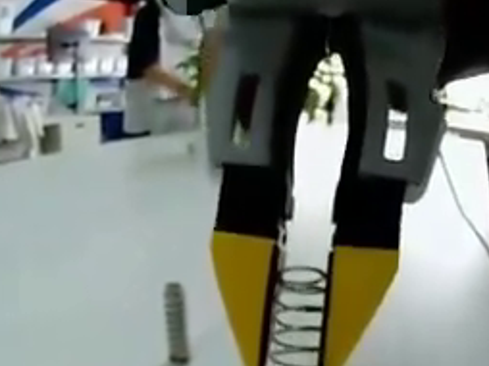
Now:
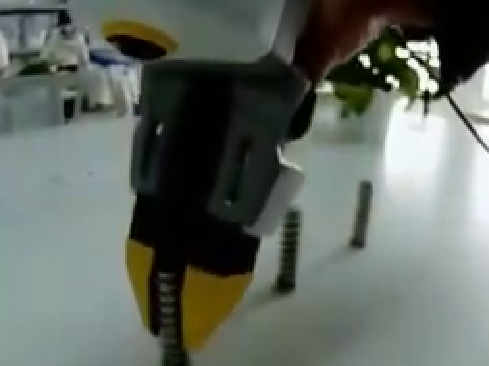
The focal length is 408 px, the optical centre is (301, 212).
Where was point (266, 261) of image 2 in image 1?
[163, 326]
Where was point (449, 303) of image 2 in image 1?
hidden
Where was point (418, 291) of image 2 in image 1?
hidden
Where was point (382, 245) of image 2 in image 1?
hidden
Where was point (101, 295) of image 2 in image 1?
out of view
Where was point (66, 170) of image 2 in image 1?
out of view
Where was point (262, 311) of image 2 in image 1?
out of view
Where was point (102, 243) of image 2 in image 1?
[4, 320]
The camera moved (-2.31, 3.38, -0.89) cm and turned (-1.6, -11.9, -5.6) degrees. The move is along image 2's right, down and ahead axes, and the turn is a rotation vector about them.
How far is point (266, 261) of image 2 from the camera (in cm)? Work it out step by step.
Match in image 1: (163, 326)
Lens distortion: too large to triangulate
Depth ≈ 32.5 cm
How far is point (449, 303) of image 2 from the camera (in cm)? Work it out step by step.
Match in image 1: hidden, so can't triangulate
Depth ≈ 27.9 cm
